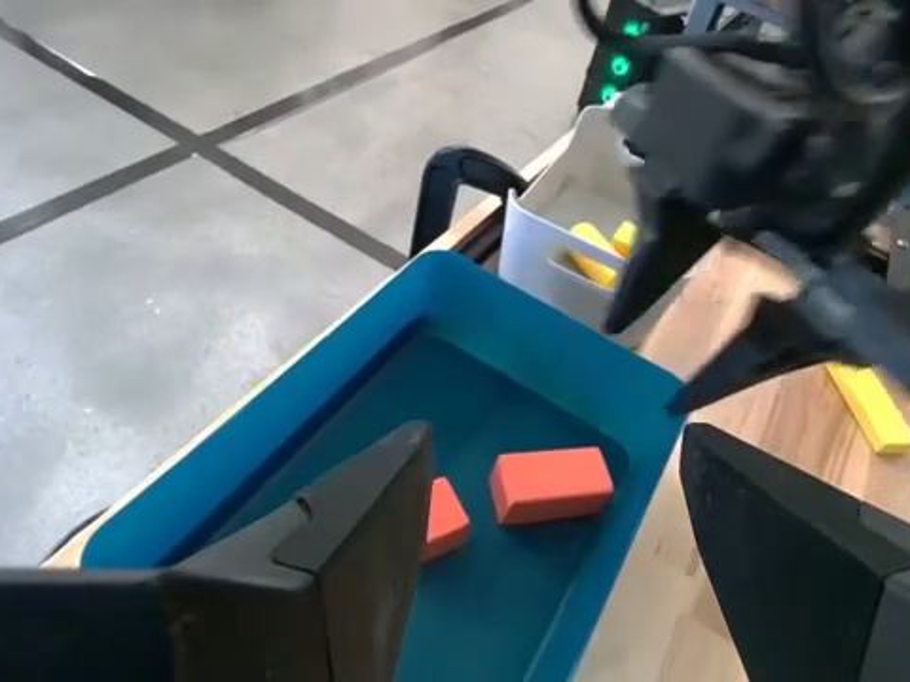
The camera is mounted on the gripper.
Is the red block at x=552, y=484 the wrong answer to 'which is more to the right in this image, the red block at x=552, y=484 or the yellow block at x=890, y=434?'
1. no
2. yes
2.

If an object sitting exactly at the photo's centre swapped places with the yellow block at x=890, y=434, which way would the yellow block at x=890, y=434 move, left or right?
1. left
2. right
1.

